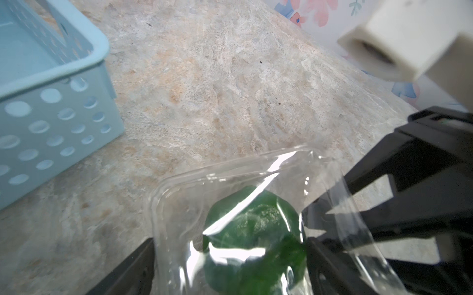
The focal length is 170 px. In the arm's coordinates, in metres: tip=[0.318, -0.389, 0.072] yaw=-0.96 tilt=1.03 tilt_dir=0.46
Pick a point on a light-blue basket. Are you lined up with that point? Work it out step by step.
Light-blue basket: pixel (59, 116)
Spot straight below the gripper: (216, 247)
Offset right in the picture ≈ -0.116 m
Offset up in the picture ≈ 0.066 m
Picture right, in the arm's axes = (cos(yaw), sin(yaw)) = (cos(-0.96), sin(-0.96)) = (0.574, -0.819)
Picture up, in the arm's axes = (-sin(yaw), cos(yaw)) = (0.819, 0.574)
Move = offset right × picture right + offset up × picture up = -0.116 × (0.574, -0.819) + 0.066 × (0.819, 0.574) = (-0.013, 0.133) m
Target = tip + move = (0.318, -0.389) + (-0.013, 0.133) = (0.305, -0.256) m
Distance to move = √((-0.013)² + 0.133²) = 0.134 m
Lined up (within 0.02 m)? 0.134 ≥ 0.02, so no
